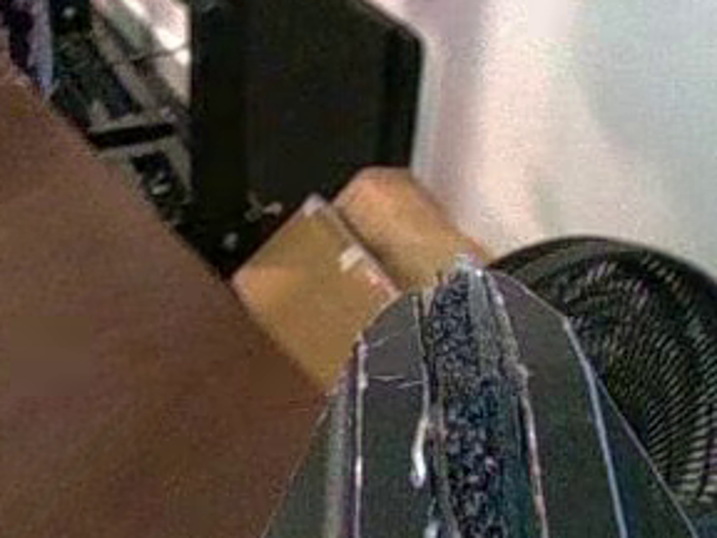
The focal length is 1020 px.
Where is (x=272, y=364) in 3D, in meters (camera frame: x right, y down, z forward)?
(-0.033, 0.036, 0.392)

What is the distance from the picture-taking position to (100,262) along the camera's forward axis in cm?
44.2

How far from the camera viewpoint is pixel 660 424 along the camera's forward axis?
2.389 feet

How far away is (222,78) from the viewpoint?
1123 millimetres

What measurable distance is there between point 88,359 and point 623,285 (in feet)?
1.360

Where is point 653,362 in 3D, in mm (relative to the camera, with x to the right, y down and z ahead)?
(205, 64, 714)

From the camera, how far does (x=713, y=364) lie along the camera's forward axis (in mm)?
717

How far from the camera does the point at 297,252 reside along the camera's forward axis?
1082 millimetres

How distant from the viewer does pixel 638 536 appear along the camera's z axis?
2.87 inches

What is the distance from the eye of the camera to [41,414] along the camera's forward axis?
0.363 meters

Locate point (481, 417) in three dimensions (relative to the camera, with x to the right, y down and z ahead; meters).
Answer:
(0.010, 0.012, 0.082)

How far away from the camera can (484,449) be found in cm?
7.9

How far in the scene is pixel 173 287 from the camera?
1.407 feet
